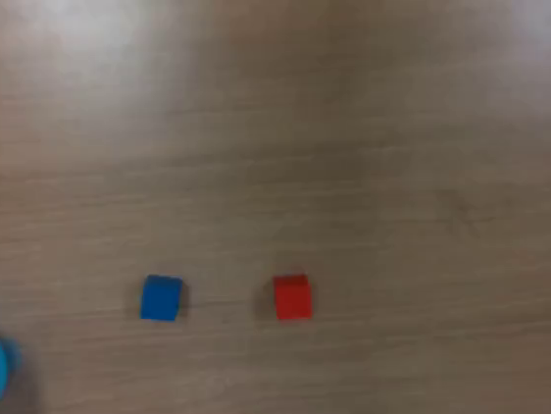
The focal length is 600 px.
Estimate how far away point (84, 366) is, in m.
0.463
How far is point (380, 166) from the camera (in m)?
0.434
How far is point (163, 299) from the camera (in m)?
0.425
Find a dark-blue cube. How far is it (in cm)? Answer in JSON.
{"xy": [161, 290], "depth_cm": 42.5}
